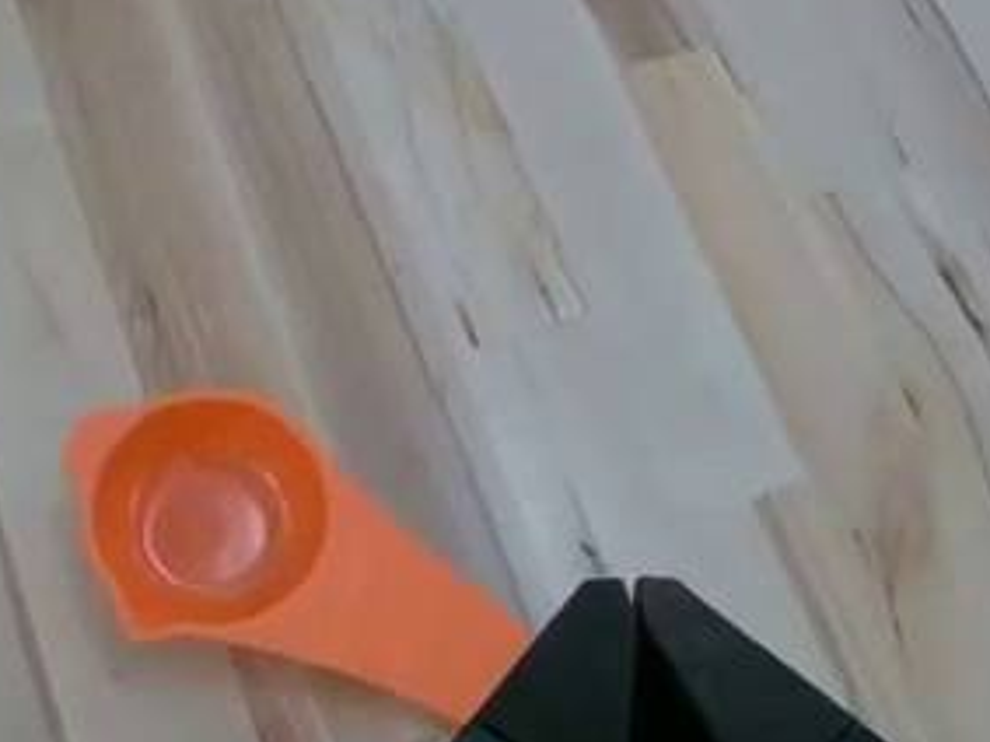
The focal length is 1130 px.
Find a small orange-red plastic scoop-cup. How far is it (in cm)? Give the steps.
Location: (253, 554)
Edges: (85, 417), (406, 699)
Apparent size = √((406 - 85)² + (699 - 417)²) = 427 px
True size ≈ 10.5 cm
Distance from the camera = focal length × true size / apparent size = 1130 × 10.5 / 427 = 27.8 cm
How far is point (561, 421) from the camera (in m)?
0.333
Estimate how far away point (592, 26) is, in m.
0.379
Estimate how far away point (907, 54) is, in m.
0.402
